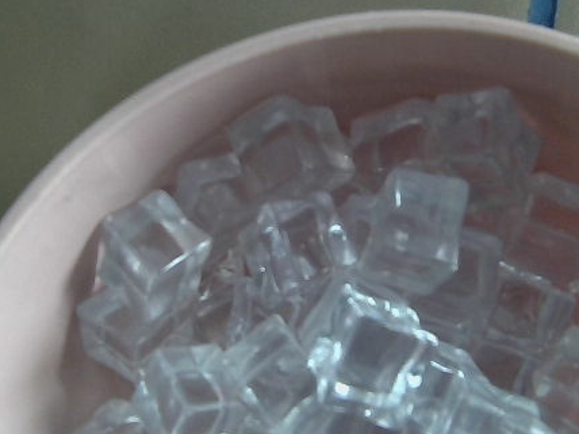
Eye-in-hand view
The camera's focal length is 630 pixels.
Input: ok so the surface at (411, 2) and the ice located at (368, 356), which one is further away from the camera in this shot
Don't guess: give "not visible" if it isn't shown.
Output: the surface at (411, 2)
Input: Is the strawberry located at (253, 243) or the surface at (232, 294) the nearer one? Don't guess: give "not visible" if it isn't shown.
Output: not visible
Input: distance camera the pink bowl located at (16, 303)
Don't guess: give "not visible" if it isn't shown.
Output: roughly 0.139 meters
